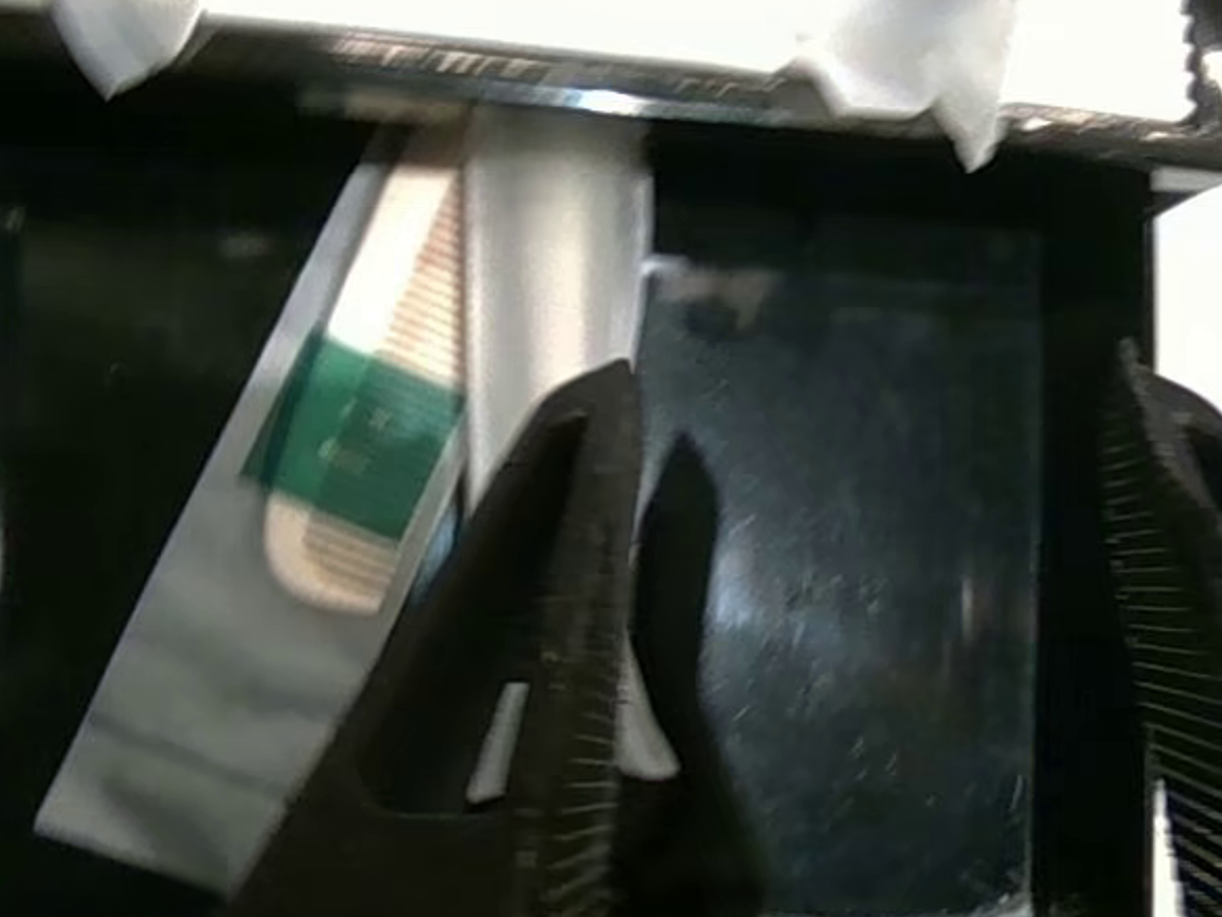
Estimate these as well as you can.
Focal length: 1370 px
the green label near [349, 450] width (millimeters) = 28
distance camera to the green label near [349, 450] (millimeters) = 227
